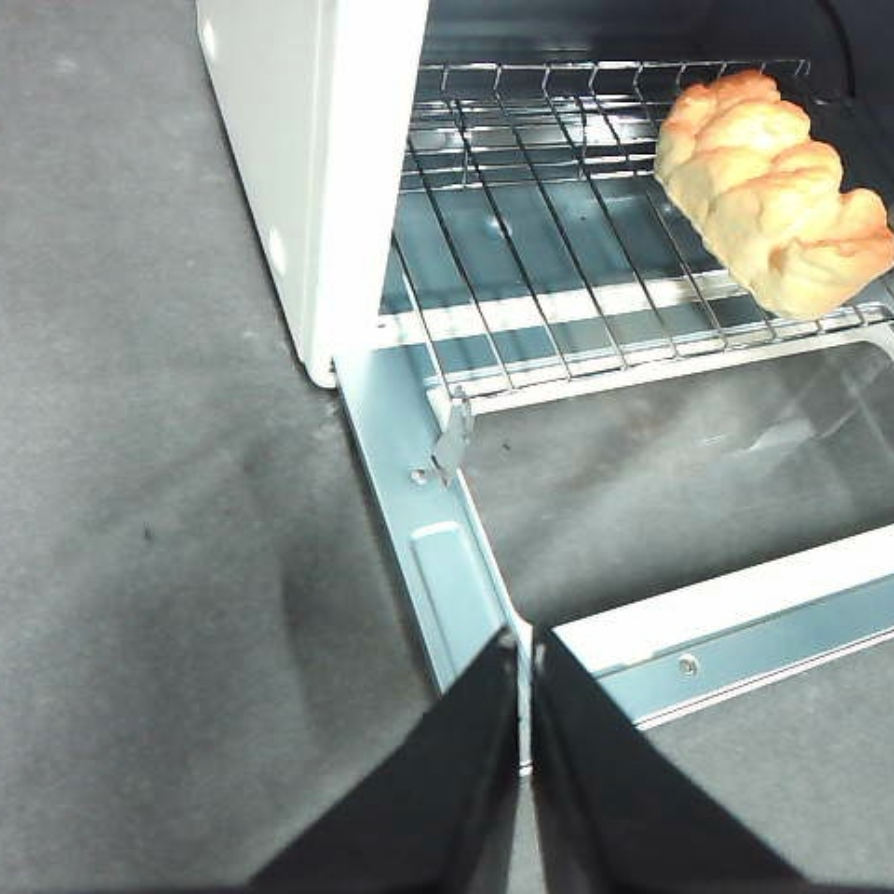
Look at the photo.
[request] Work out how long the bread is.
a. 0.118 m b. 0.059 m c. 0.083 m
[reply] a. 0.118 m
[request] Estimate depth: the oven.
a. 1.553 m b. 0.780 m c. 0.197 m d. 0.392 m
[reply] d. 0.392 m
